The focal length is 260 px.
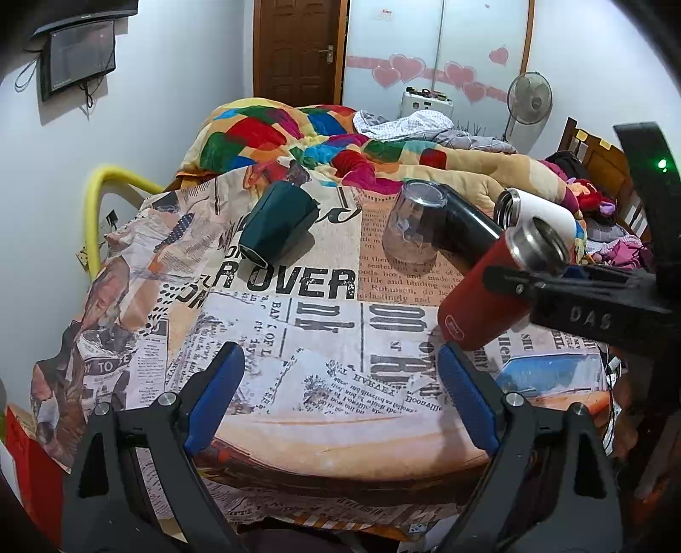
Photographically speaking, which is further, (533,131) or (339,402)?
(533,131)

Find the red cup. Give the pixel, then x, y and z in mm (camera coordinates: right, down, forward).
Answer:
(490, 294), at (102, 14, 160)

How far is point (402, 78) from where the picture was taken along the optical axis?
161.5 centimetres

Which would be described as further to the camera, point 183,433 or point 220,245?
point 220,245

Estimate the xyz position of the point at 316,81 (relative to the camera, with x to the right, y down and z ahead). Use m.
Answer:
(-0.256, -1.961, 2.123)

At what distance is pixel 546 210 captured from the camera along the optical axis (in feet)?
0.967

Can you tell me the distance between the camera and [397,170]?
2.274 feet

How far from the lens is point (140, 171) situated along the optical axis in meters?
1.047

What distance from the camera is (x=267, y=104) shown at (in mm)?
792

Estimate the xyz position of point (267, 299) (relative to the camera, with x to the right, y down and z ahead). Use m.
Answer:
(-0.080, 0.028, 0.274)

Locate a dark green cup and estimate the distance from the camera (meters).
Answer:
(277,230), 0.275 meters

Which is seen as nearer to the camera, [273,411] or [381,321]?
[273,411]

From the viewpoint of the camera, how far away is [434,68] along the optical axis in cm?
150.3

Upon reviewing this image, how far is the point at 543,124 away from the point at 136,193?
2.774m

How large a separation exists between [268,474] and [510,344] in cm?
27.7

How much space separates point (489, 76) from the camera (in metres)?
1.438

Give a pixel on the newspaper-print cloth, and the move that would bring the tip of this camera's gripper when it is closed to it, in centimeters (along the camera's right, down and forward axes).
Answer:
(298,332), offset (-4.2, 2.2, 11.9)

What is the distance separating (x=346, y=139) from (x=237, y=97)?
2.140 metres

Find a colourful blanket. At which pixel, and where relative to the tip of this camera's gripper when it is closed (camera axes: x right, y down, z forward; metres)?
(298, 136), offset (-0.142, -0.489, 0.643)

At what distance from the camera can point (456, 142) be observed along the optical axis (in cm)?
73.1

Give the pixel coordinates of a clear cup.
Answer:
(411, 226)

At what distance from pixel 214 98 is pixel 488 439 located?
2.492 metres
